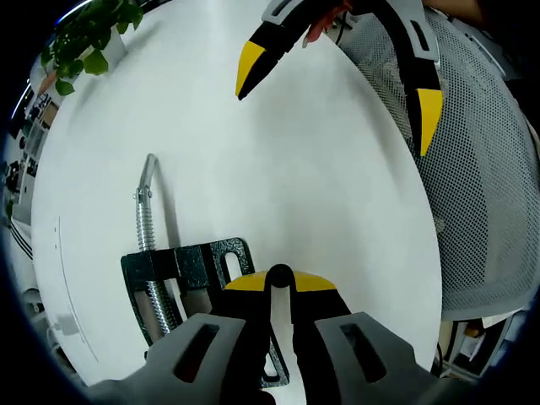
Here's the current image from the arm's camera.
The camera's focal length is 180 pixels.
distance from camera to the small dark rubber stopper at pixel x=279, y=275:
12.1 cm
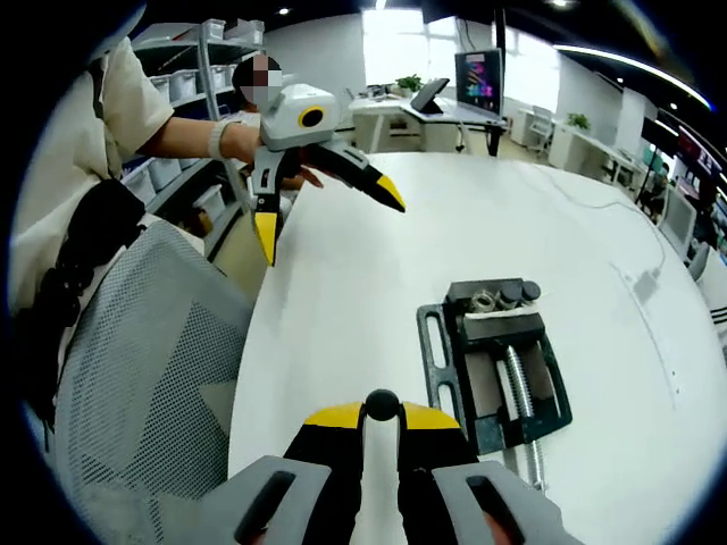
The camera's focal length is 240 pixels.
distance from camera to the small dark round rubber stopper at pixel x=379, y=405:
11.5 cm
